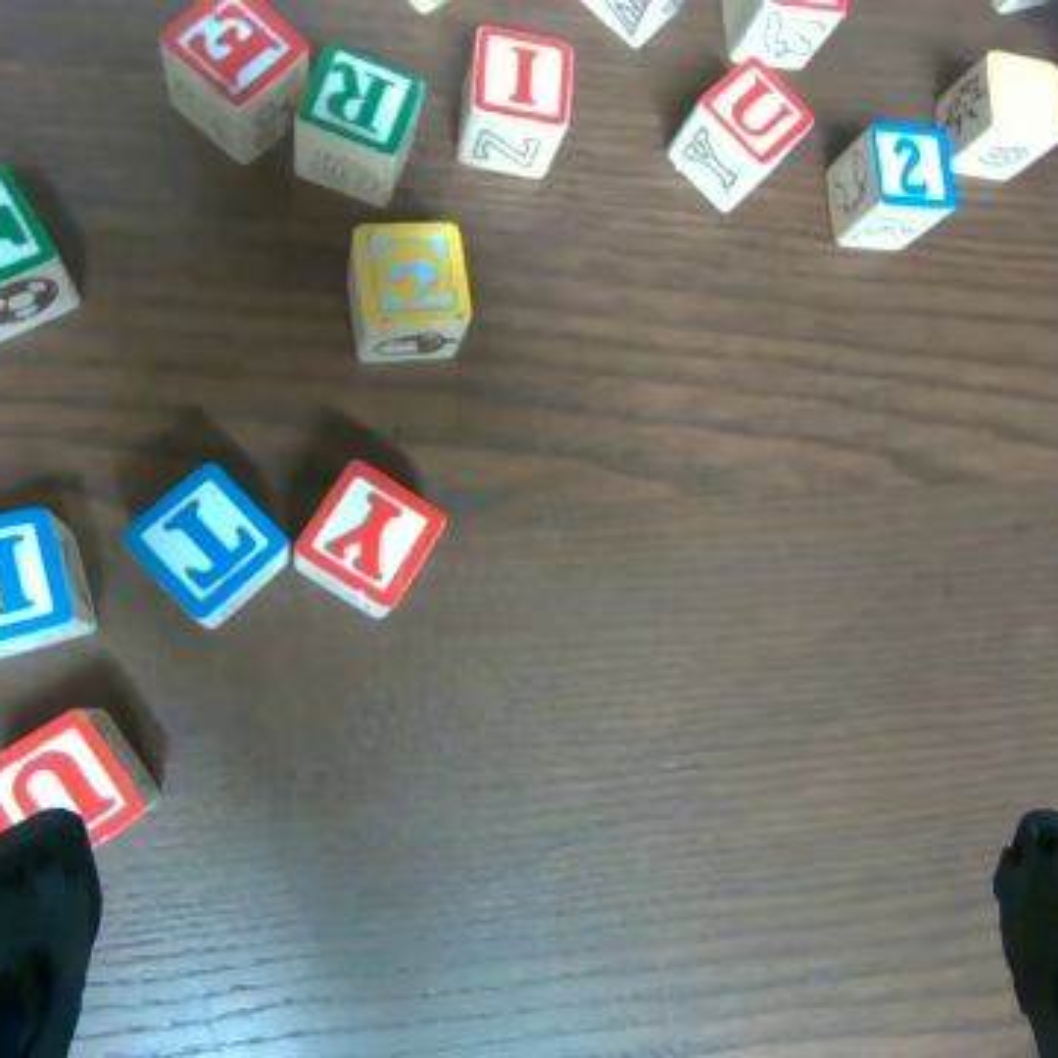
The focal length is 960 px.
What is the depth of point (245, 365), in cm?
28.1
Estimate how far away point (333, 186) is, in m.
0.294
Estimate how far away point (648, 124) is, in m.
0.329
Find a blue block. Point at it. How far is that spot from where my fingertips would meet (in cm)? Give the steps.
Where the fingertips would meet: pixel (528, 868), depth ≈ 9.5 cm
Blue block: pixel (210, 545), depth ≈ 24.0 cm
Ahead = object depth - fingertip depth = 24.0 - 9.5 = 14.5 cm
Right of the fingertips ≈ -8.2 cm
Down from the fingertips ≈ -3.0 cm
Straight-line distance = sqrt(ahead^2 + right^2 + down^2) = sqrt(14.5^2 + (-8.2)^2 + (-3.0)^2) = 16.9 cm
